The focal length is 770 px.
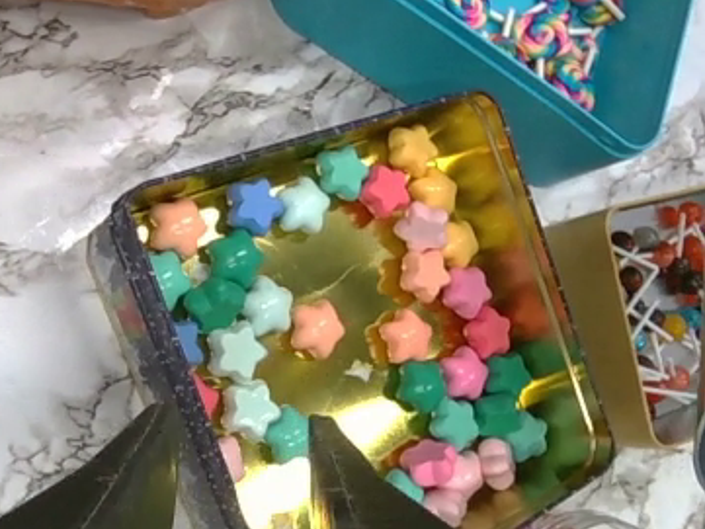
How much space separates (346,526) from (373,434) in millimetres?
243

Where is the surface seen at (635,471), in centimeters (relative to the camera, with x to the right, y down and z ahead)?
(15.0, 11.1, 41.4)

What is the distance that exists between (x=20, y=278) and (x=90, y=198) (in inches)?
1.62

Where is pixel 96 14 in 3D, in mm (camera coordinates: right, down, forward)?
(-101, -99, 302)

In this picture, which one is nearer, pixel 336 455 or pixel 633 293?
pixel 336 455

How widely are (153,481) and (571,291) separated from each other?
28.8 cm

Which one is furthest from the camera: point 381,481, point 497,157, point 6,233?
point 497,157

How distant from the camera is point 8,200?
0.893 feet

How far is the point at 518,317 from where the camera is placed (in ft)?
1.17

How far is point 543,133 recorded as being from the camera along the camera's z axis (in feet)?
1.19

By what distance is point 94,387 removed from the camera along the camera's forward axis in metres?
0.28

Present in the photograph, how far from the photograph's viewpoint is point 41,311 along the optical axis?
27.1 centimetres

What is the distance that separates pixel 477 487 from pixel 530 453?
0.109 ft

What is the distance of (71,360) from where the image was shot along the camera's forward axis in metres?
0.27

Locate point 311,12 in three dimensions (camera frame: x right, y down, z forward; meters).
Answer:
(-0.018, -0.106, 0.333)

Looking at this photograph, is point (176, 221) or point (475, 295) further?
point (475, 295)

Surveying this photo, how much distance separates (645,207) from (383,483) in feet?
1.21

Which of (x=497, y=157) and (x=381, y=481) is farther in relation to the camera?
(x=497, y=157)

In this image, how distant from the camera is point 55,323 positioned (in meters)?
0.27

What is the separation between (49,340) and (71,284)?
0.075ft

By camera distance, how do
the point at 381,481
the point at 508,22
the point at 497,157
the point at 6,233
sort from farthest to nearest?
the point at 508,22
the point at 497,157
the point at 6,233
the point at 381,481

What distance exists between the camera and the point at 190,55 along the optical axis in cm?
32.0

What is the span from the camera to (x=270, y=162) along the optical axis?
29.2 cm
